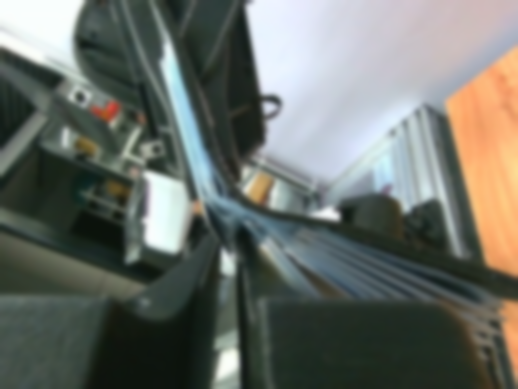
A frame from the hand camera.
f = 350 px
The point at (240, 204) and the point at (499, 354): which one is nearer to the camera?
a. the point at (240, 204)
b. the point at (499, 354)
a. the point at (240, 204)
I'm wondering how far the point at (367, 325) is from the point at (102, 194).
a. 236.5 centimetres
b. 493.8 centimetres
b. 493.8 centimetres
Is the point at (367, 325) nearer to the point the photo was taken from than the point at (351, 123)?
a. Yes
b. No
a. Yes
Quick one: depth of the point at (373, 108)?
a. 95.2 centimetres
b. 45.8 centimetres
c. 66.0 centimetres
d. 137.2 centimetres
c. 66.0 centimetres
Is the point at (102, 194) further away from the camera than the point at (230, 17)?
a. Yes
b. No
a. Yes
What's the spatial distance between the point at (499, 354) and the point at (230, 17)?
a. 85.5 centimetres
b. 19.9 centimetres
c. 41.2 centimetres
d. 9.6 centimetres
c. 41.2 centimetres
